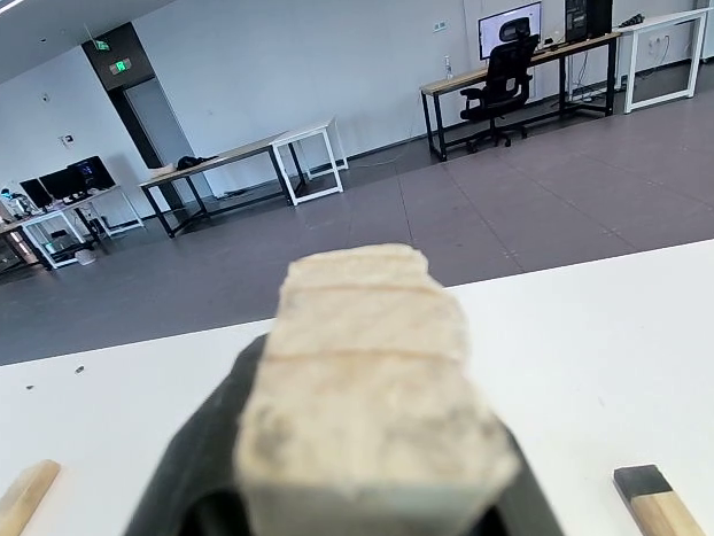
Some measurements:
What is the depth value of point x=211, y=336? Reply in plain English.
It's 453 mm away.

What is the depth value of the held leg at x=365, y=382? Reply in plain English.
It's 63 mm away.

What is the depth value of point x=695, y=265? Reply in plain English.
It's 317 mm away.

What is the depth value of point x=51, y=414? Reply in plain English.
It's 424 mm away.

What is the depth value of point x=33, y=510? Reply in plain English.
It's 299 mm away.

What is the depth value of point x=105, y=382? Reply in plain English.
It's 446 mm away.

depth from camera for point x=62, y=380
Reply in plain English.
480 mm or so.

